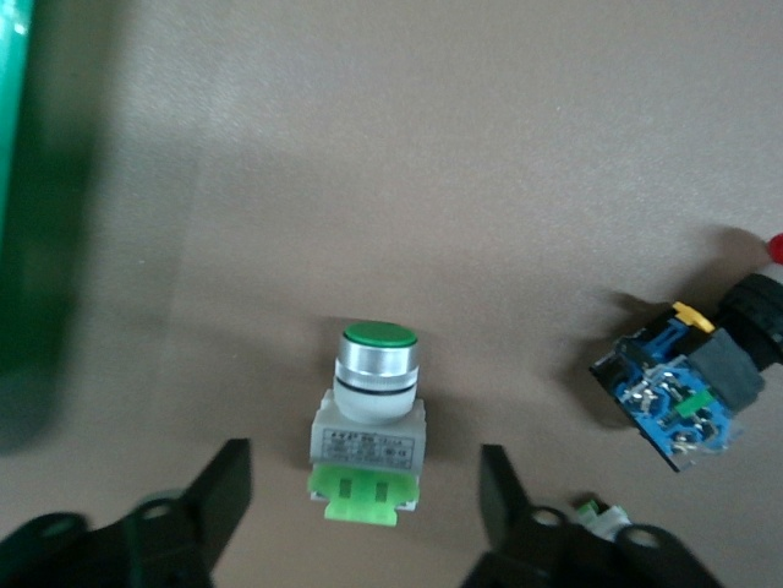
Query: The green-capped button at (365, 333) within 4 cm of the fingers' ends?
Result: No
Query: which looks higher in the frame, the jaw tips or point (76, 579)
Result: The jaw tips
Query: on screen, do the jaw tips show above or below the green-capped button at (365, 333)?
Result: Below
